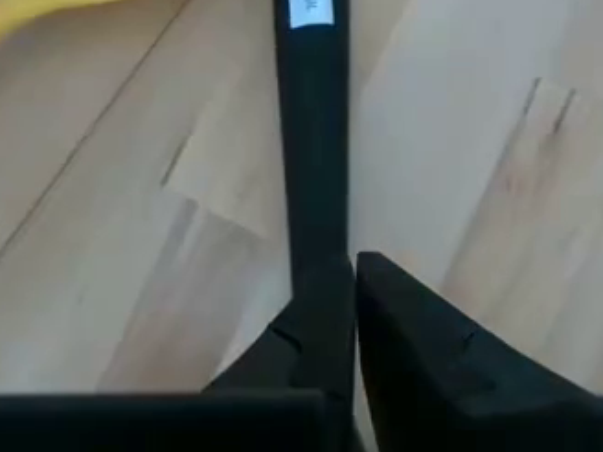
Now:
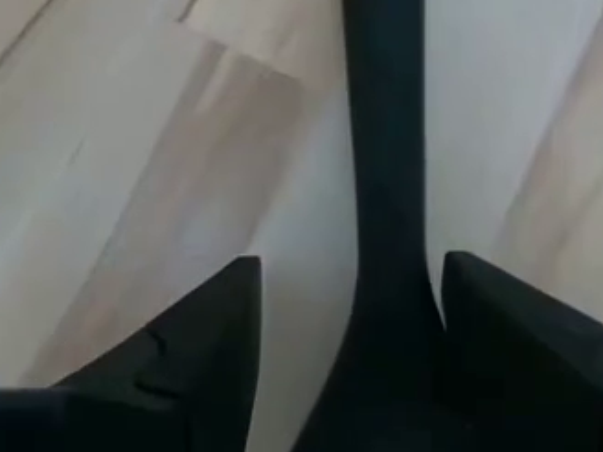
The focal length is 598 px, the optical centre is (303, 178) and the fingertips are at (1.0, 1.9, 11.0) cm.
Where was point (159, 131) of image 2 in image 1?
[147, 275]
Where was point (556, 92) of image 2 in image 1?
[456, 238]
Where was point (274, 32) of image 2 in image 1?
[236, 192]
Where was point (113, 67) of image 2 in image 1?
[110, 223]
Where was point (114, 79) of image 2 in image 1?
[111, 234]
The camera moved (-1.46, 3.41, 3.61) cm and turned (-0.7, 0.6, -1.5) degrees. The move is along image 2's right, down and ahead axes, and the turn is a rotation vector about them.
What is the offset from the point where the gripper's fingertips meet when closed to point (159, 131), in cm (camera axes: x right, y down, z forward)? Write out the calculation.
Same point in image 1: (147, 275)
Lens distortion: small
With the camera's turn undone = (147, 275) rotated by (0.7, -0.6, 1.5) degrees = (138, 264)
Parallax in y = 264 - 131 = 133 px
Pixels from centre = 264 - 178 = 86 px
Depth = (focal length × move down - pixels from centre × move ahead) / parallax = (598 × 3.41 - 86 × 3.61) / 133 = (2039.18 - 310.46) / 133 = 1728.72 / 133 = 13.0 cm
Right of the camera = (x - centre x) × depth / focal length = (159 - 303) × 13.0 / 598 = -3.1 cm
Down from the camera = (y - centre y) × depth / focal length = (131 - 178) × 13.0 / 598 = -1.0 cm
From the fingertips = (right, down, depth) - fingertips = (-3.1, -1.0, 13.0) - (1.0, 1.9, 11.0) = (-4.1, -2.9, 2.0) cm
Would closing now pinch that exact spot? no
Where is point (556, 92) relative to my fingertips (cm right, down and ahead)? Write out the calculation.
Same point in image 1: (456, 238)
Lens distortion: small
With the camera's turn undone = (456, 238) rotated by (0.7, -0.6, 1.5) degrees = (448, 234)
Parallax in y = 234 - 92 = 142 px
Pixels from centre = 234 - 178 = 56 px
Depth = (focal length × move down - pixels from centre × move ahead) / parallax = (598 × 3.41 - 56 × 3.61) / 142 = (2039.18 - 202.16) / 142 = 1837.02 / 142 = 12.9 cm
Right of the camera = (x - centre x) × depth / focal length = (556 - 303) × 12.9 / 598 = 5.5 cm
Down from the camera = (y - centre y) × depth / focal length = (92 - 178) × 12.9 / 598 = -1.9 cm
From the fingertips = (right, down, depth) - fingertips = (5.5, -1.9, 12.9) - (1.0, 1.9, 11.0) = (4.5, -3.8, 1.9) cm
Would closing now pinch that exact spot? no
